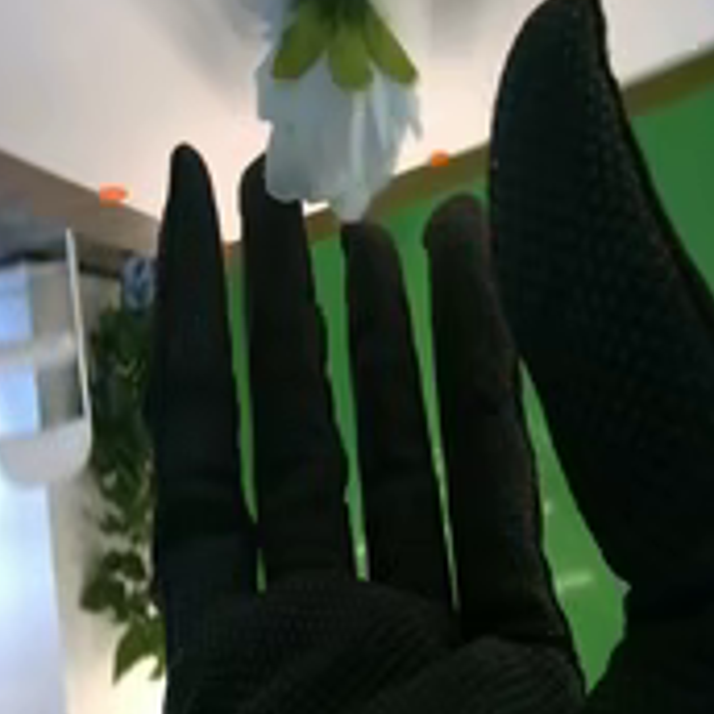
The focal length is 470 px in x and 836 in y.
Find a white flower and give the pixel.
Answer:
(338, 105)

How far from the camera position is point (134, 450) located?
2.740 meters

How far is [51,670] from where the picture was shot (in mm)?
2509

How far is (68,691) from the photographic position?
2523 mm

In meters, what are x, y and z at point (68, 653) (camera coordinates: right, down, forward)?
(-1.569, 0.909, 2.551)

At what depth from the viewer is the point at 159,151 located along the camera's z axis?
191 mm

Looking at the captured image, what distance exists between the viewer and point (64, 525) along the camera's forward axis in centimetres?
261.8

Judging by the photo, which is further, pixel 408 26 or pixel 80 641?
pixel 80 641

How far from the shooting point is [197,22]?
0.140m

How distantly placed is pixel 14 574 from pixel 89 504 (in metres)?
0.396

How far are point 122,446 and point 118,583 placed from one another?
17.75 inches

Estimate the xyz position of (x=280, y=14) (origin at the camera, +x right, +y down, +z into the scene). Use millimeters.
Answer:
(-23, -59, 145)

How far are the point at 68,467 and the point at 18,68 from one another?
8.937 ft

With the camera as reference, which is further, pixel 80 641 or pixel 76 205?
pixel 80 641

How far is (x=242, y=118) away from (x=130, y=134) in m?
0.041

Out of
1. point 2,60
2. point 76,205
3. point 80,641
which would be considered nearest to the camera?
point 2,60

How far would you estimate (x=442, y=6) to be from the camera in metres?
0.159

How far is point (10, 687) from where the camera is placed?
8.255ft
